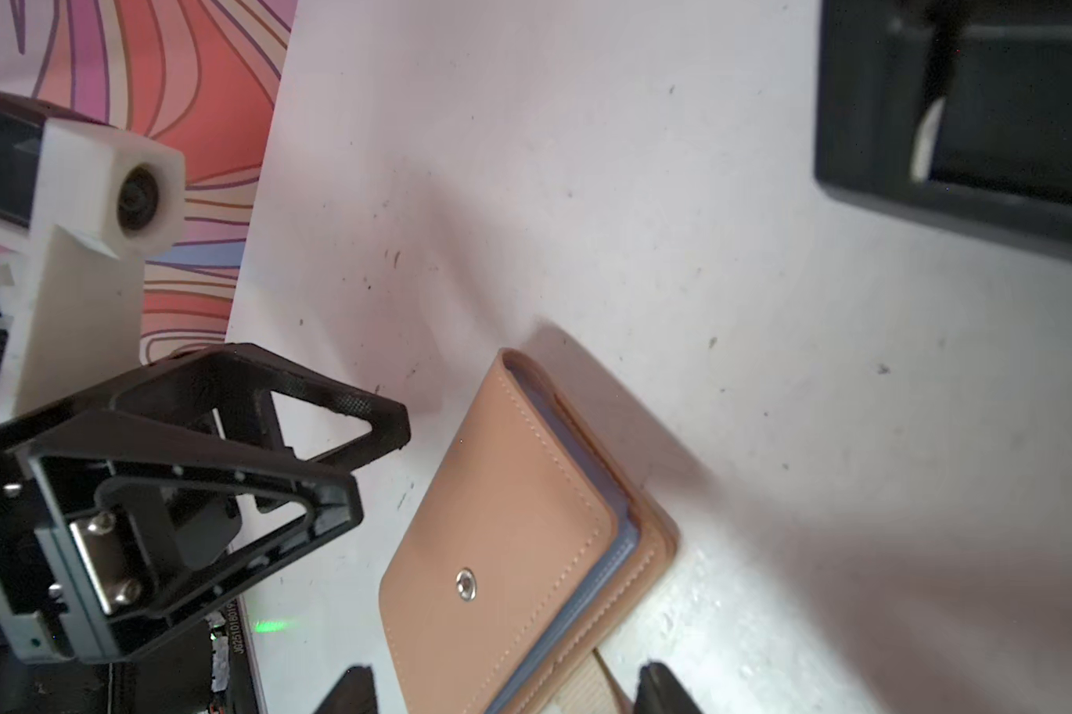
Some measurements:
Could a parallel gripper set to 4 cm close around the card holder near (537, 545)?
No.
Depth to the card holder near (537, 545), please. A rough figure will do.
6 in.
